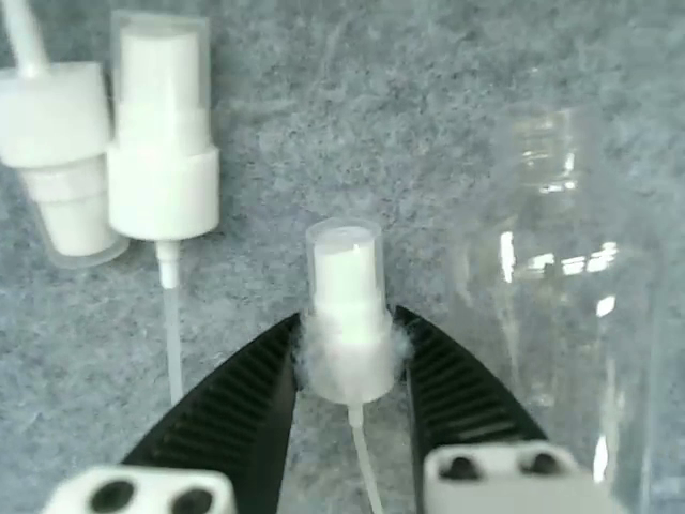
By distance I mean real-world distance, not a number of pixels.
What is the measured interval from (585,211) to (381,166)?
0.164 feet

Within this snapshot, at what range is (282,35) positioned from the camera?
102mm

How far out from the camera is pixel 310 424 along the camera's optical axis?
0.15 m

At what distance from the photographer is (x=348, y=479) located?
15.5 cm

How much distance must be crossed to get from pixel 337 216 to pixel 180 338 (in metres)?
0.06

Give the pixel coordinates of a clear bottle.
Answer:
[558,267]

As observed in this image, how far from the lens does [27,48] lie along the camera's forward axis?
8.8cm

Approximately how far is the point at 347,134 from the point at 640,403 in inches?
4.46

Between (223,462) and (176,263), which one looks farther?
(176,263)

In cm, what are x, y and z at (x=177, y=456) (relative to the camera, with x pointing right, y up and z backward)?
(-2.8, -3.4, -8.2)

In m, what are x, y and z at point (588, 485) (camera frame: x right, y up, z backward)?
(0.036, -0.033, -0.071)

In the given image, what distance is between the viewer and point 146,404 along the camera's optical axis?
5.70 inches

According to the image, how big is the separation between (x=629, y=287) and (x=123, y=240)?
12.8 cm

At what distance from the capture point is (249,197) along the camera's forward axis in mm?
117

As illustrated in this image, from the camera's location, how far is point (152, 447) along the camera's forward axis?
0.274 feet

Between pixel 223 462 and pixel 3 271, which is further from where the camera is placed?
pixel 3 271

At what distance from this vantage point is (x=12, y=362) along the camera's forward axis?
0.458 feet
